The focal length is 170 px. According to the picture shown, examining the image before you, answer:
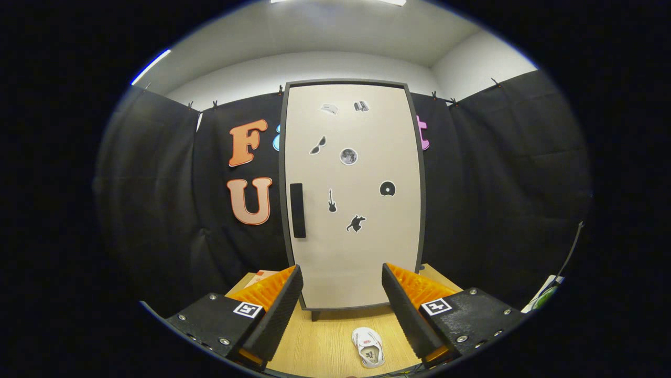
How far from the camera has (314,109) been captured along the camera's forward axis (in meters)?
0.401

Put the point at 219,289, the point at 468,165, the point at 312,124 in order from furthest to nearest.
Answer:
the point at 468,165, the point at 219,289, the point at 312,124

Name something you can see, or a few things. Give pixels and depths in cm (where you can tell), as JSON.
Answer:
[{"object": "wooden table", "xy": [325, 341]}, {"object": "sticker-covered shoe cabinet", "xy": [352, 194], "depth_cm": 41.1}]

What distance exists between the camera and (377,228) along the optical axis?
0.417m

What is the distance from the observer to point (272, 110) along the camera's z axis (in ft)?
2.990

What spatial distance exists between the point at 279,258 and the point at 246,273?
330 mm

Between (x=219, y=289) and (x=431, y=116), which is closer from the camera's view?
(x=219, y=289)

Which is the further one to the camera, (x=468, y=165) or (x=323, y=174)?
(x=468, y=165)

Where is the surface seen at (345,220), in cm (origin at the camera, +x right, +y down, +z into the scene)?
(1.5, 6.9, 41.3)

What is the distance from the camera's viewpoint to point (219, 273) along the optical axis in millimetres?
818

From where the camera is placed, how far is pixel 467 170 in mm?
974

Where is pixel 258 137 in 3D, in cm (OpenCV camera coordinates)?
(-49.5, -40.4, 90.7)

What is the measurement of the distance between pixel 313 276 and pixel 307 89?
0.603 m

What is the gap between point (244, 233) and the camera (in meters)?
0.914

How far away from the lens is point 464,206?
3.236 ft

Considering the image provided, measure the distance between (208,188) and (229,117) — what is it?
0.573 m

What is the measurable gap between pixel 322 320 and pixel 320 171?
591 mm

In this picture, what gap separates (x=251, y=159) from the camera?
2.973 feet
